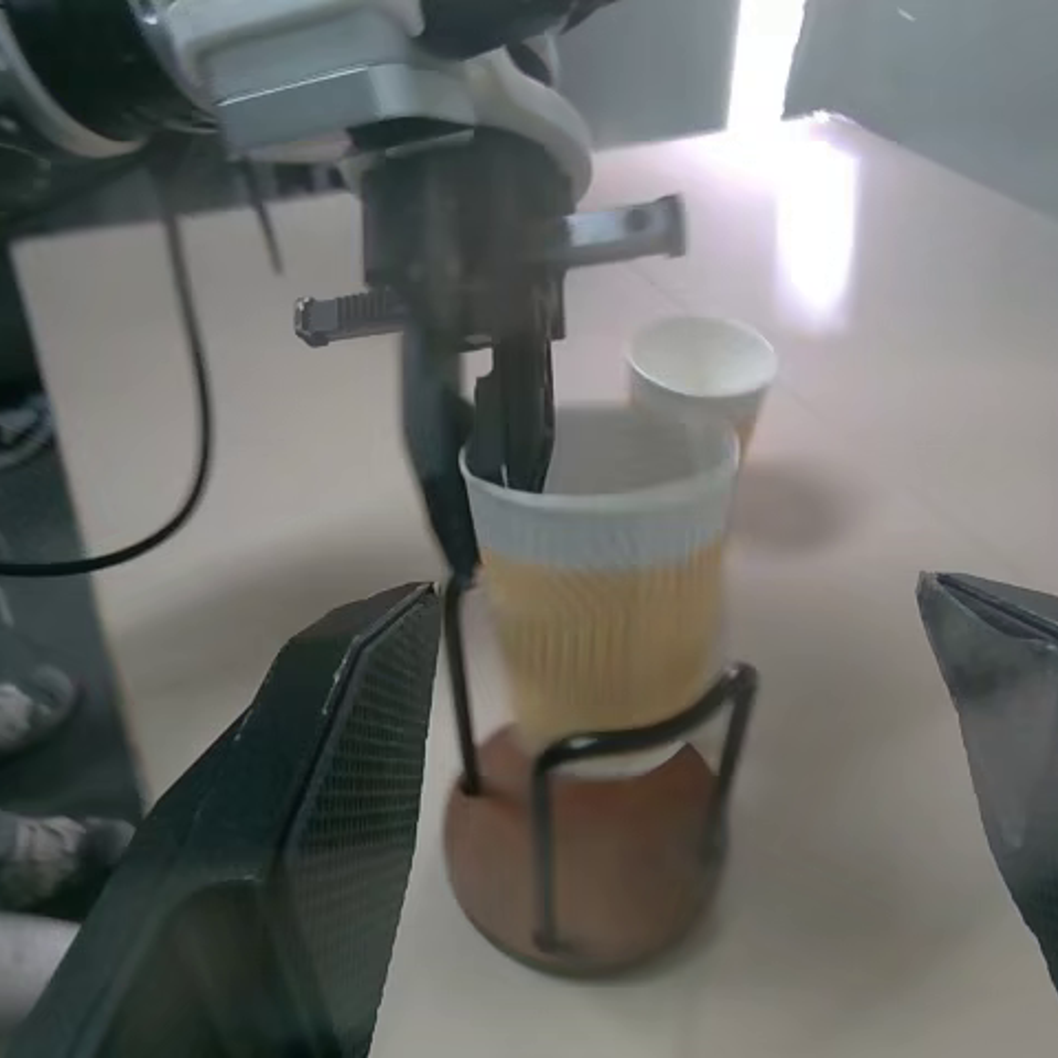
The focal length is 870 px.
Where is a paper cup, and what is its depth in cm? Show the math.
Location: (695, 364)
Edge pixels: (635, 340), (764, 397)
Span in the image = √((764 - 635)² + (397 - 340)²) = 141 px
Physical span ≈ 6.5 cm
Depth = focal length · physical span / span in the image = 870 · 6.5 / 141 = 40.1 cm
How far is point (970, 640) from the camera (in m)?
0.09
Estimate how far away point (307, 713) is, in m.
0.07
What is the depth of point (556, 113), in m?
0.20
